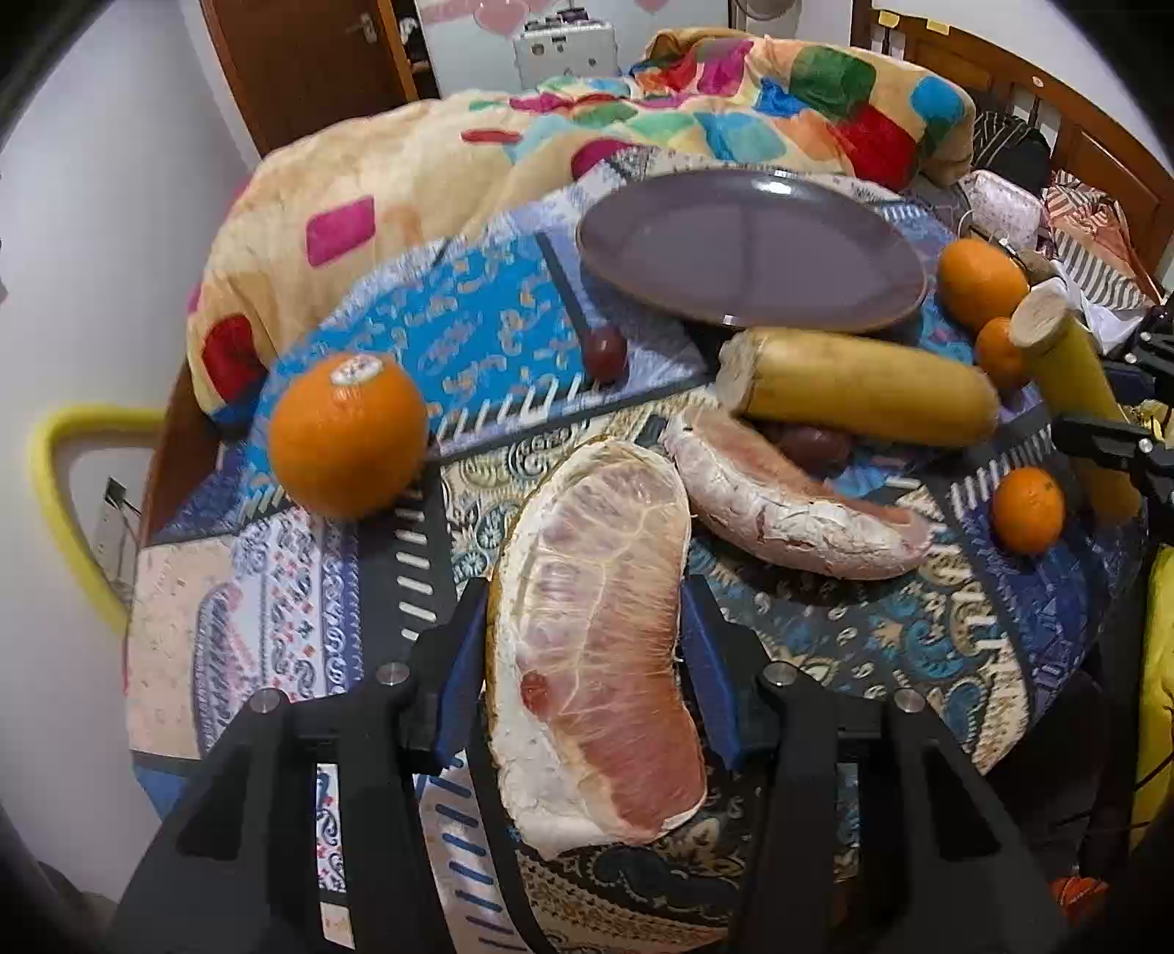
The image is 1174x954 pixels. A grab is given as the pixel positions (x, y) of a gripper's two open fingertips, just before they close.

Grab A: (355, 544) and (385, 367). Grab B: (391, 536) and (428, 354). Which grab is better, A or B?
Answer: A

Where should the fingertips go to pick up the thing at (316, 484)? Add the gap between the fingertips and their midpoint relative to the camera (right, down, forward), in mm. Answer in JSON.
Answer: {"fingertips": [[280, 526], [439, 373]], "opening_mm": 89, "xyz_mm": [-89, -10, 158]}

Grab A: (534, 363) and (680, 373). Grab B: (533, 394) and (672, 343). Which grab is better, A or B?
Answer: A

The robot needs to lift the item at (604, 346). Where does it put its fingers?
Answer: [[565, 336], [656, 395]]

